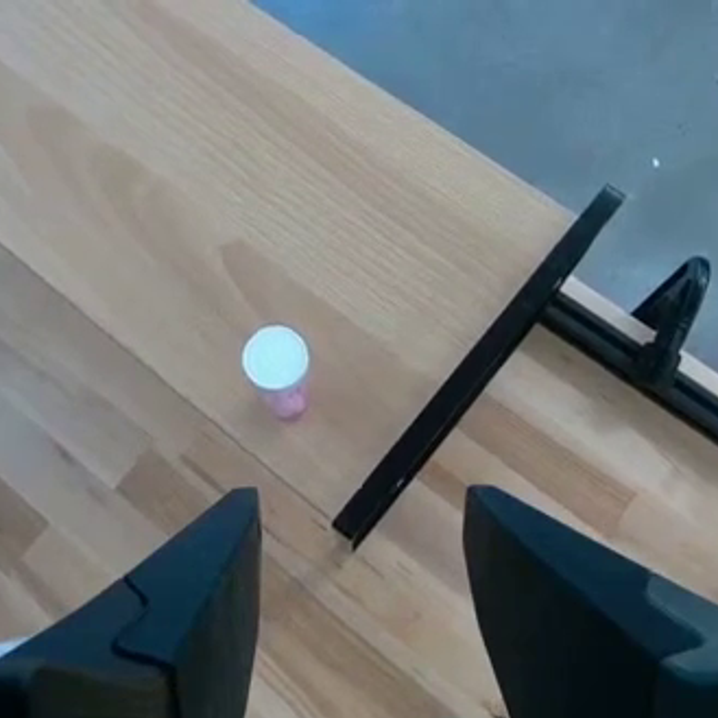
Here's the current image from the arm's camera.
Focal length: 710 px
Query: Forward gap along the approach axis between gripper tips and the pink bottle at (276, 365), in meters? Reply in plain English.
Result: Along the tool axis, the pink bottle at (276, 365) sits beyond the tool tip by 0.171 meters.
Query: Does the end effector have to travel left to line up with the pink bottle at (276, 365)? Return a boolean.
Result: true
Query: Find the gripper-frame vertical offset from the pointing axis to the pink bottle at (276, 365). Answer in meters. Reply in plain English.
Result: The up/down offset of the pink bottle at (276, 365) from the tool axis, in the end effector's frame, is 0.032 meters down.
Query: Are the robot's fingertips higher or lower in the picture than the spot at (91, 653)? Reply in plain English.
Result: In the picture, the robot's fingertips appear higher than the spot at (91, 653).
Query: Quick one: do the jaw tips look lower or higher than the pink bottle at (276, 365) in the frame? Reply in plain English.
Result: In the frame, the jaw tips appear lower than the pink bottle at (276, 365).
